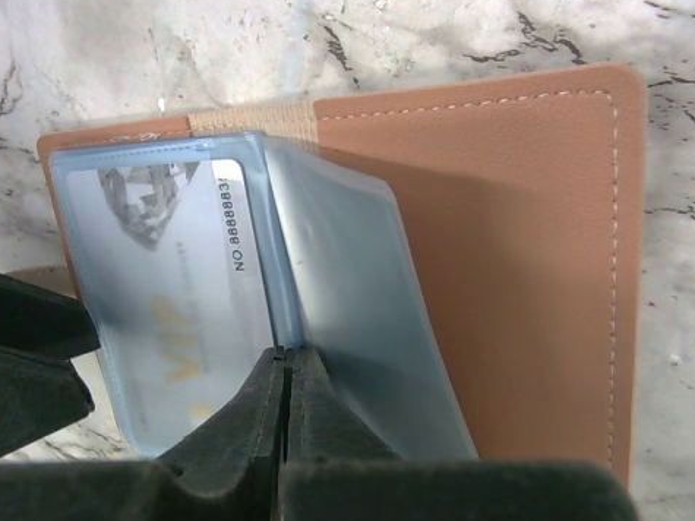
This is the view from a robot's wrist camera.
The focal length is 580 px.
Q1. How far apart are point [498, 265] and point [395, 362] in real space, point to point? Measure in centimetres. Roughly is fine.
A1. 3 cm

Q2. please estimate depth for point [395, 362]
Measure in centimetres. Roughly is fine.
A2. 13 cm

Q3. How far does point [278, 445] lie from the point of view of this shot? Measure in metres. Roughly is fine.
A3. 0.08 m

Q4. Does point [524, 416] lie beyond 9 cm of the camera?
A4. yep

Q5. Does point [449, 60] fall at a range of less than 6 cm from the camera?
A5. nope

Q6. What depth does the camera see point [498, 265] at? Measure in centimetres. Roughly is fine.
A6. 11 cm

